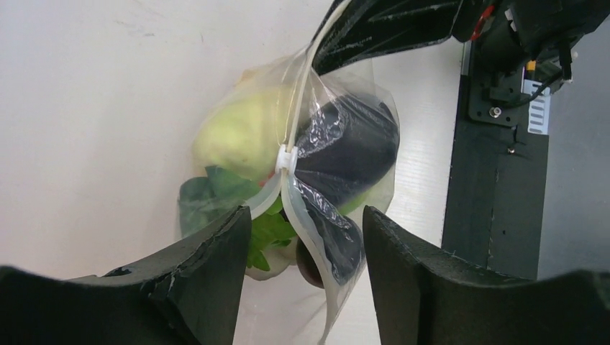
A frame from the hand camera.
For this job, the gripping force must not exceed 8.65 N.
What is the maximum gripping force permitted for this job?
8.65 N
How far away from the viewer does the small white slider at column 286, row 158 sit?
15.1 cm
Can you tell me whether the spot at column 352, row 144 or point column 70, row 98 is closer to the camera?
the spot at column 352, row 144
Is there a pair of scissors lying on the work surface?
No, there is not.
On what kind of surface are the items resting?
The items are resting on a plain, pale, smooth surface.
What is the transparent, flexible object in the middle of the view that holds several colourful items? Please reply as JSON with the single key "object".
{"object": "clear plastic bag"}
